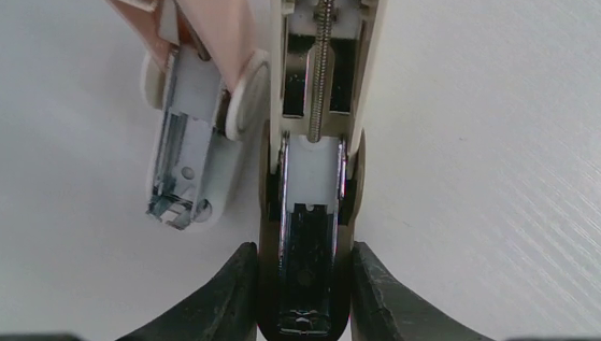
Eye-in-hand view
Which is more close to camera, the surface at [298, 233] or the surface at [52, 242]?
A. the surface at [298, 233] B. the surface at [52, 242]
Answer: A
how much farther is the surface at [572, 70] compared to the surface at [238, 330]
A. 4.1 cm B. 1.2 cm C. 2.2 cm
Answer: A
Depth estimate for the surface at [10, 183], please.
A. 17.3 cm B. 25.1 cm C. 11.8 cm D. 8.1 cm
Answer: A
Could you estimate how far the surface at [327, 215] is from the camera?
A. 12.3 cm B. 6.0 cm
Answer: A
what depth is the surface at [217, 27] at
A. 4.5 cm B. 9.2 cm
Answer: B
